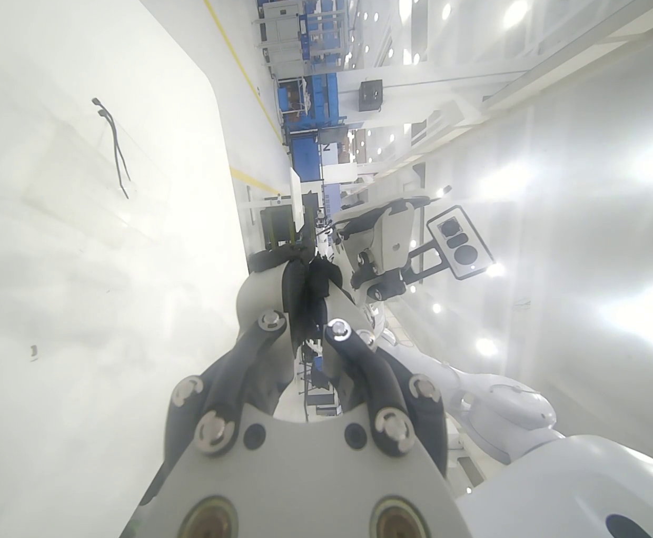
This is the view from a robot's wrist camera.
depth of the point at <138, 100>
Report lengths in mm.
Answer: 303 mm
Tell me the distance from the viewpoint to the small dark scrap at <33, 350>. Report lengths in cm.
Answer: 16.6 cm
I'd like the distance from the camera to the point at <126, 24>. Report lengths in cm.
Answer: 29.2 cm
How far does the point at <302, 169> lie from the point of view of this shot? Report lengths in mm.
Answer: 5933 mm
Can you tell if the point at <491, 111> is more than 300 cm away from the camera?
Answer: yes
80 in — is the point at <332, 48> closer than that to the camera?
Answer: no
